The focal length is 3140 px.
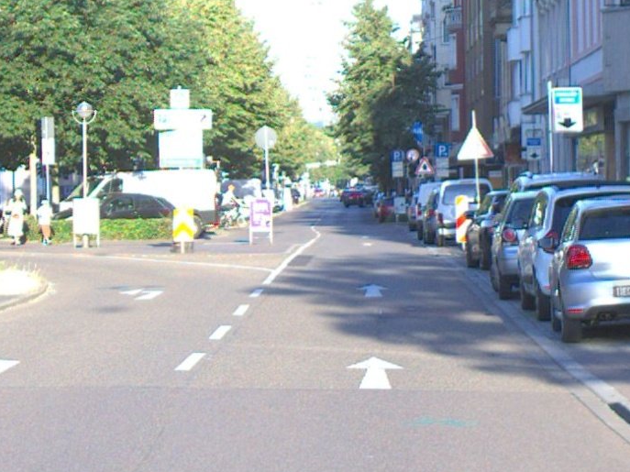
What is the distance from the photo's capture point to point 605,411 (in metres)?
22.5

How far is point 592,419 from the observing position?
2140cm

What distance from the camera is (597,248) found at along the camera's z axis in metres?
31.5

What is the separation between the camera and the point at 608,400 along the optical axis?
2350cm

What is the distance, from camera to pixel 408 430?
20503 millimetres
